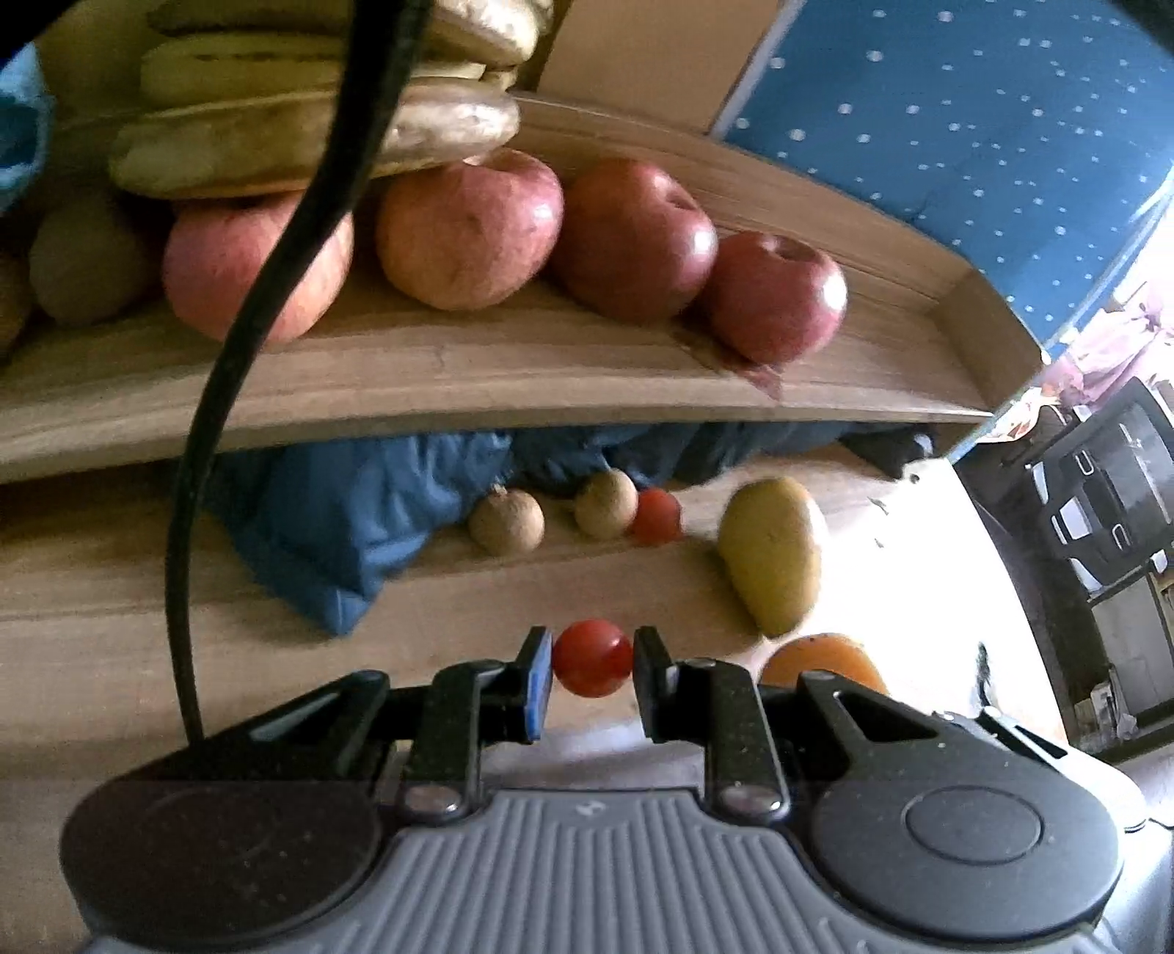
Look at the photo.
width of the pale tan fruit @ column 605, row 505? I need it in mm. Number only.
26
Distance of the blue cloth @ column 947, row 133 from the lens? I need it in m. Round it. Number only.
0.22
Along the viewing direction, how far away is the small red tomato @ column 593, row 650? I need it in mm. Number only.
138
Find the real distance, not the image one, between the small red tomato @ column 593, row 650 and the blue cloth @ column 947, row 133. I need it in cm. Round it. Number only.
36
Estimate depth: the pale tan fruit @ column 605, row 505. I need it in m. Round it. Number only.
0.23
